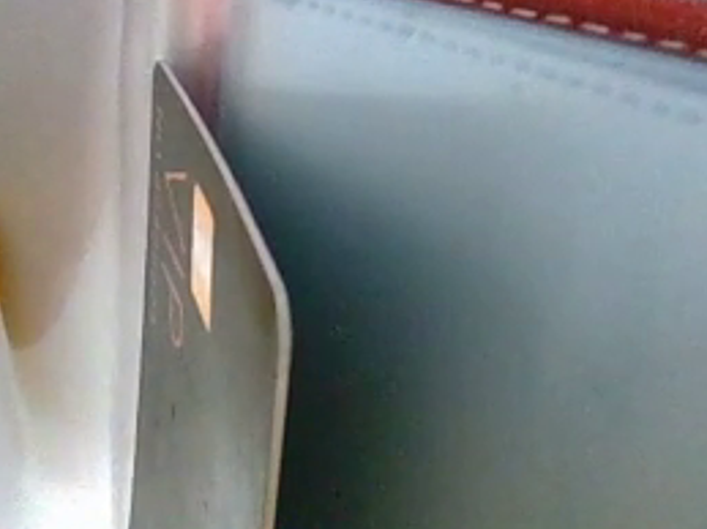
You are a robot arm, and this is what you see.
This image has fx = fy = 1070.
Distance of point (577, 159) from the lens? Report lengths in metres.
about 0.075 metres
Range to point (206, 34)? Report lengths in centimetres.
about 10.7 centimetres
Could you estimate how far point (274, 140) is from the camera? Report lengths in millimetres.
about 100 millimetres
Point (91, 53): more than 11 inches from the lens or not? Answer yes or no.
no
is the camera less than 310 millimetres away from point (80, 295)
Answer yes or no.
yes
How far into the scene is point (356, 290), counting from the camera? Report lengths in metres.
about 0.094 metres
